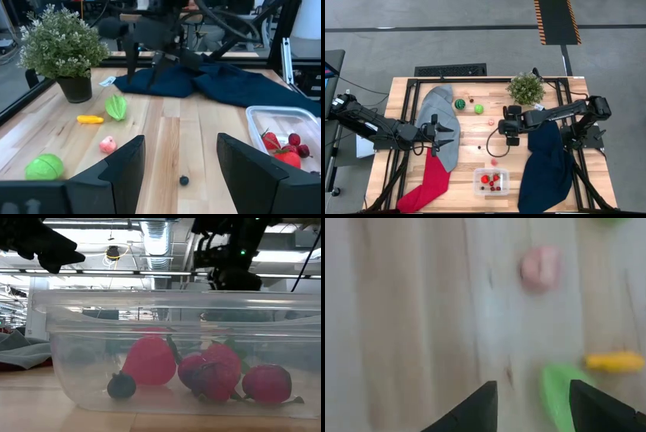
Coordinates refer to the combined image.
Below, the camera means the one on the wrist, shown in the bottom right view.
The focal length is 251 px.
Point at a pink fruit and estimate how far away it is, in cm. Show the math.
Position in the image: (538, 269)
Edge pixels: (539, 246), (539, 292)
Size in pixels = 292 − 246 = 46 px
Actual size ≈ 3.6 cm
Distance from the camera = focal length × actual size ÷ size in pixels = 251 × 3.6 ÷ 46 = 19.6 cm
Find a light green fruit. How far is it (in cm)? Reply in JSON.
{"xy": [560, 402], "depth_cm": 18.8}
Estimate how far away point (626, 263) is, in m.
0.242
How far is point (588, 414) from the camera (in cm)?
9.0
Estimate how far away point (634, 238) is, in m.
0.245
